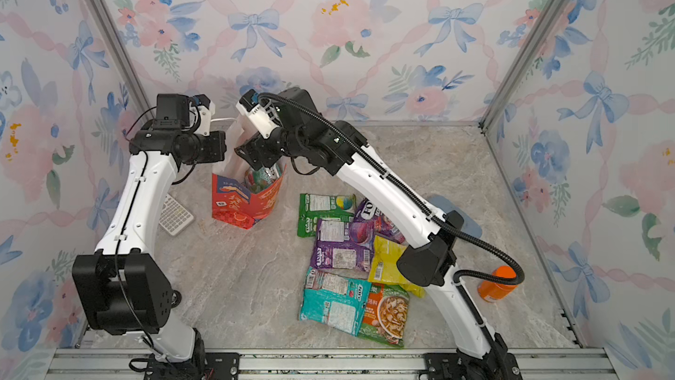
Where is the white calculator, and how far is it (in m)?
(175, 217), 0.980 m
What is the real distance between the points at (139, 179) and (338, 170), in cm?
30.7
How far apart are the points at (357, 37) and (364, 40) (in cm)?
2.5
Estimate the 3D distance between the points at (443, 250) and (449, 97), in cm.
81.0
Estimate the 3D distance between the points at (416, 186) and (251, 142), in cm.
60.4
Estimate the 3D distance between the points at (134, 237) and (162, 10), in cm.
72.7
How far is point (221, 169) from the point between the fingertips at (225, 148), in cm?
5.6
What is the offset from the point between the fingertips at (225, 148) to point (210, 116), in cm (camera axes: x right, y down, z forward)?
-1.3, -6.6, -8.5
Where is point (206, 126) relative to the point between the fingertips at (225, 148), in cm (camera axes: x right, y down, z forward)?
-1.8, -4.2, -10.1
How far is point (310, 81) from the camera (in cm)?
114.1
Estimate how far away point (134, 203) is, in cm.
49.5
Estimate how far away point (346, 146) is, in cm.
56.7
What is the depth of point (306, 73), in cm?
111.4
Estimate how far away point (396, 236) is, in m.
0.938
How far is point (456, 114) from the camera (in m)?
1.242
